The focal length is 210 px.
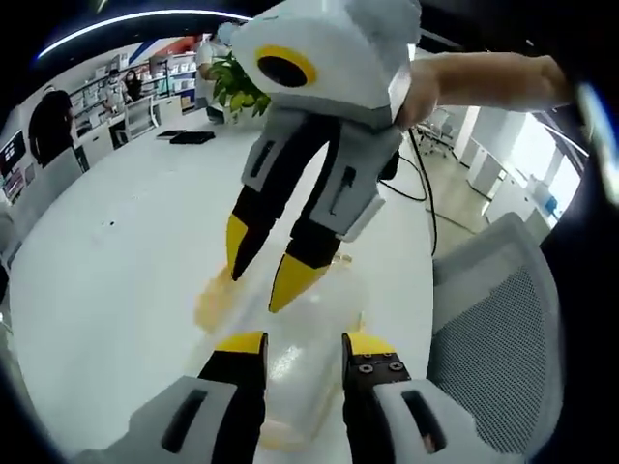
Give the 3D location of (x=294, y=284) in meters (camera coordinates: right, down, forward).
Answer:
(-0.007, 0.026, 0.115)

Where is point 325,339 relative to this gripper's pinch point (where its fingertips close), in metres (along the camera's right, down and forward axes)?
(0.023, 0.059, 0.080)

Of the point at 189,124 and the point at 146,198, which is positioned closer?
the point at 146,198

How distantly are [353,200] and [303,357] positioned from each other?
0.559 feet

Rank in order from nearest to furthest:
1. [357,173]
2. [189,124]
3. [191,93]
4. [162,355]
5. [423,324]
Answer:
[357,173] → [162,355] → [423,324] → [189,124] → [191,93]

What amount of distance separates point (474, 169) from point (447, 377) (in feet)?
12.136

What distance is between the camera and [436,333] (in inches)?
9.62

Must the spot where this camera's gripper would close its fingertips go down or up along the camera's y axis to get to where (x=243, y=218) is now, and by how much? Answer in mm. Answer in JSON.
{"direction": "up", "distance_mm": 64}

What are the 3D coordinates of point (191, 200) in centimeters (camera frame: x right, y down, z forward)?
(-21.5, -7.2, 33.7)

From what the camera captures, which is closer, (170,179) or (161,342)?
(161,342)

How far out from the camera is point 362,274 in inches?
10.63

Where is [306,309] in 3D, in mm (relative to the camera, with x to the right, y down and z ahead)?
(0, 81, 227)

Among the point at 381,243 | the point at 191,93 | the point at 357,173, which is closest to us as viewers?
the point at 357,173

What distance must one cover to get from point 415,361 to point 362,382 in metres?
0.195

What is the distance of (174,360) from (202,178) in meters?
0.360

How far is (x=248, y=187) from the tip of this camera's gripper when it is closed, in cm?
9.3

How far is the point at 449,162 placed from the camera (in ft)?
10.402

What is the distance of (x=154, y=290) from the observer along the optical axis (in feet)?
0.686

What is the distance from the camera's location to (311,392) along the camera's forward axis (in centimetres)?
16.2

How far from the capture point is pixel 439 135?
10.369ft

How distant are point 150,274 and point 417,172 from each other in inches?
27.49

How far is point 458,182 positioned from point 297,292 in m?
3.693

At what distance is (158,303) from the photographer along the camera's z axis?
19.9cm

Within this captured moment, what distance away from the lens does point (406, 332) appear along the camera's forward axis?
0.215m

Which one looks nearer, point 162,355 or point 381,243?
point 162,355

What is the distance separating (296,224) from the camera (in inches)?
4.35

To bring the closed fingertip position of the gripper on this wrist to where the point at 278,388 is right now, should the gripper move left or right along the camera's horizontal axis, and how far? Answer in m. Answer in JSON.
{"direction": "left", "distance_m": 0.025}
